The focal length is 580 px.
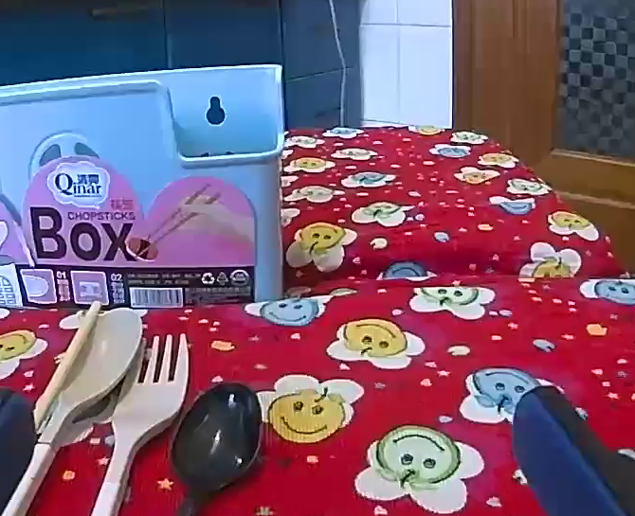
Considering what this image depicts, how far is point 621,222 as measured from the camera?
142.0 centimetres

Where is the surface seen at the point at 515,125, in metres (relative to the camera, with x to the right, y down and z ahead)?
(0.539, -0.351, 1.481)

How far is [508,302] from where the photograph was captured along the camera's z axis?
25.8cm

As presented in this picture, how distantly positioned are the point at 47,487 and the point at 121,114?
0.519 ft

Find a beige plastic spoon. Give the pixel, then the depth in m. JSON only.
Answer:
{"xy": [95, 374], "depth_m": 0.202}

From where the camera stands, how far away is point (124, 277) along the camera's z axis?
0.269 m

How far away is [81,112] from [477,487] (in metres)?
0.217

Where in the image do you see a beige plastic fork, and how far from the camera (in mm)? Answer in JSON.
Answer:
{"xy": [133, 421], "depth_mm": 186}

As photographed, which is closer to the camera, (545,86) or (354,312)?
(354,312)

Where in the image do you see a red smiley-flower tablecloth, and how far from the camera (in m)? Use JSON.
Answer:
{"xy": [460, 327], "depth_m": 0.244}

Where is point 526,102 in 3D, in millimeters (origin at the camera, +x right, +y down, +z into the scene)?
(561, -404, 1438)

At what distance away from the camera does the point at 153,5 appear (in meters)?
0.974

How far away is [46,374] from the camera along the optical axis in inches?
8.43

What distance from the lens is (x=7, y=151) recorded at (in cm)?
24.4

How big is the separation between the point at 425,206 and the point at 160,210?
0.589ft

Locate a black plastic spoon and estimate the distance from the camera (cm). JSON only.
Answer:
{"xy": [208, 445], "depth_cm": 16.9}

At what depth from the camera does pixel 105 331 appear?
0.222 meters

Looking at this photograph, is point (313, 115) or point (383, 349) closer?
point (383, 349)

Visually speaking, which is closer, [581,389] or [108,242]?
[581,389]

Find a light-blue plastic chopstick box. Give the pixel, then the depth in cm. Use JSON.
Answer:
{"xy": [104, 185], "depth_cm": 25.0}

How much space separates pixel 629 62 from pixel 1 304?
146.9 centimetres

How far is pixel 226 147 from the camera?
30.6 cm
